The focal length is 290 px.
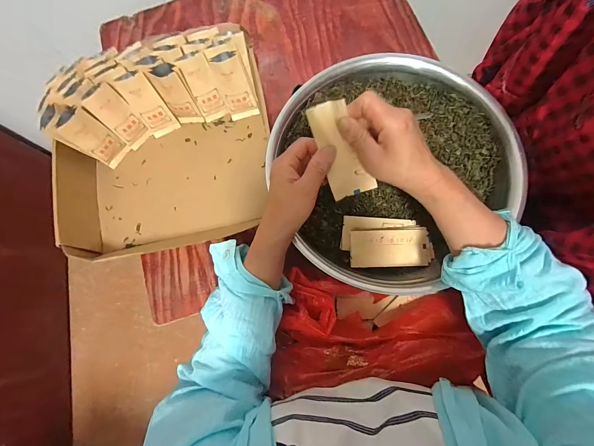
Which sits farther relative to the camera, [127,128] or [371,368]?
[127,128]

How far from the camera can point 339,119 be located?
1.023 feet

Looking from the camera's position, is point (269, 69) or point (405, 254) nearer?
point (405, 254)

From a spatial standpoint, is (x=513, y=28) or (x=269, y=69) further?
(x=269, y=69)

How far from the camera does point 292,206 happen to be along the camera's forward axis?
0.317 meters

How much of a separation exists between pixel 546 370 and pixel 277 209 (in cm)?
29.8

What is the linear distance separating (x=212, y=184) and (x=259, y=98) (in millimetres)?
173

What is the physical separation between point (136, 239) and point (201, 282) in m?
0.135

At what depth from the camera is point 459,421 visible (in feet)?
0.832

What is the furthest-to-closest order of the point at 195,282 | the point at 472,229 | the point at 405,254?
the point at 195,282, the point at 405,254, the point at 472,229

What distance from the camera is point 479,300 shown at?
0.328 metres

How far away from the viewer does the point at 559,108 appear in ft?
1.109

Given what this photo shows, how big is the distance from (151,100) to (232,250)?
1.000ft

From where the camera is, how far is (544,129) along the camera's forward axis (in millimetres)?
363

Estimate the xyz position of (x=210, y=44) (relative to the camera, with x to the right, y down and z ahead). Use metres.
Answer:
(-0.135, -0.279, 0.452)

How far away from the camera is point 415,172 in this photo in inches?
11.87

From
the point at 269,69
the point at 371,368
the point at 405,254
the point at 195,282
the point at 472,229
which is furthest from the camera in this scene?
the point at 269,69

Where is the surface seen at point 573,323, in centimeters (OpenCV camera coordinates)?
(27.2, 9.9, 28.3)

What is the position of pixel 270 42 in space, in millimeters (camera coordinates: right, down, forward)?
(-51, -352, 561)

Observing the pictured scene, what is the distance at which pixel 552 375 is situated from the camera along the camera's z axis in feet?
0.849

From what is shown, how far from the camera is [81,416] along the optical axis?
34.67 inches

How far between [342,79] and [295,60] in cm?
17.1

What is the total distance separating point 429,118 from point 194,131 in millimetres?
397
